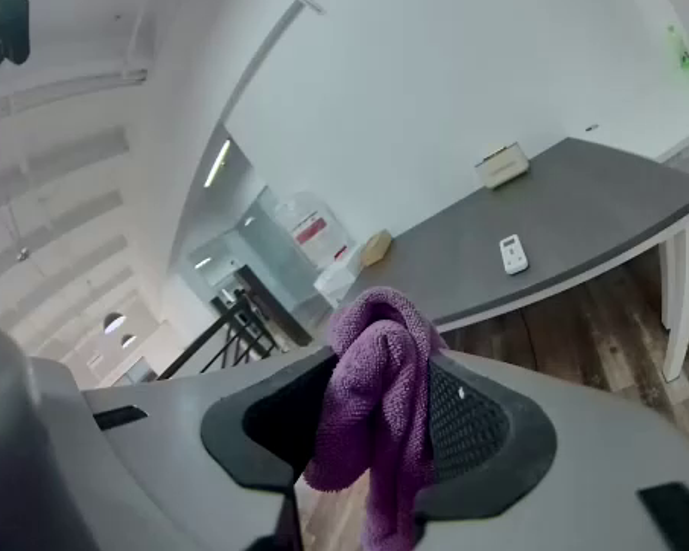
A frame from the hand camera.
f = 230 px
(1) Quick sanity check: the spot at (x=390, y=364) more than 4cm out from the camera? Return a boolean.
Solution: True
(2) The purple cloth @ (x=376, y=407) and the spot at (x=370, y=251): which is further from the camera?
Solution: spot at (x=370, y=251)
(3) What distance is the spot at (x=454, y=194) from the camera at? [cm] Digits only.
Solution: 98.0
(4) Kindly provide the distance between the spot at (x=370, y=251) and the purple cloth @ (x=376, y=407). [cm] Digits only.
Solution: 98.5
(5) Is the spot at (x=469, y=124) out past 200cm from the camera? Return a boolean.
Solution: False
